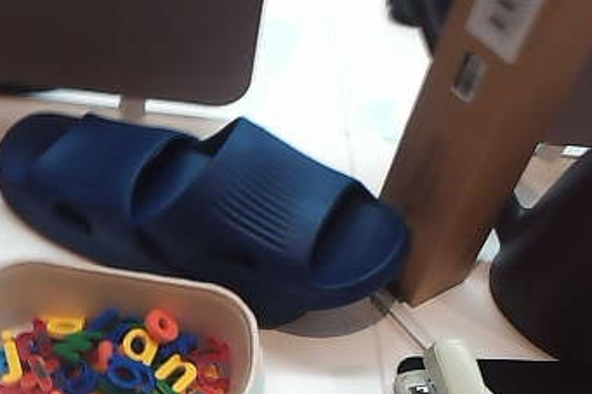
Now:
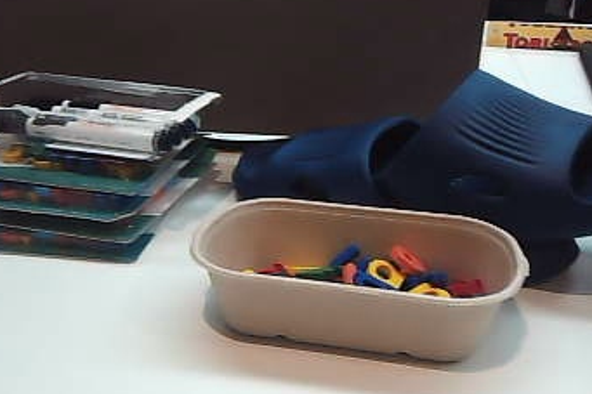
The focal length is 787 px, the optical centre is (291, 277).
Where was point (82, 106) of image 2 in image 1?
out of view
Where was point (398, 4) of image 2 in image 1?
out of view
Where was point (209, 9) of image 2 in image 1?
out of view
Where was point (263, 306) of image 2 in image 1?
out of view
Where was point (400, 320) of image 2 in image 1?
out of view
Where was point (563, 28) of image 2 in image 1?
out of view
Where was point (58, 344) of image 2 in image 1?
out of view
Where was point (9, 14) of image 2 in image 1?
out of view
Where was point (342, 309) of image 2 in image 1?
out of view
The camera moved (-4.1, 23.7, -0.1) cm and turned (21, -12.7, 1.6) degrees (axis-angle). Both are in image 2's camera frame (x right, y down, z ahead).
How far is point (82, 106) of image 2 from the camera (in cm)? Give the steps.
Same point in image 1: out of view, so can't triangulate
Depth by eye: about 62.8 cm
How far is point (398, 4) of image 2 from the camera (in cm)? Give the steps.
Same point in image 1: out of view, so can't triangulate
Depth by eye: about 67.3 cm
